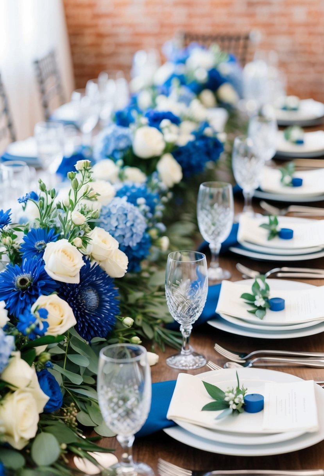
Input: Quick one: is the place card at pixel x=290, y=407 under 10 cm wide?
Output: Yes.
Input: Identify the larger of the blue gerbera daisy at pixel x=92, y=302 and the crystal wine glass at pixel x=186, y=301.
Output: crystal wine glass
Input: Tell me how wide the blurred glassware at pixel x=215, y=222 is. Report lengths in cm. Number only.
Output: 6
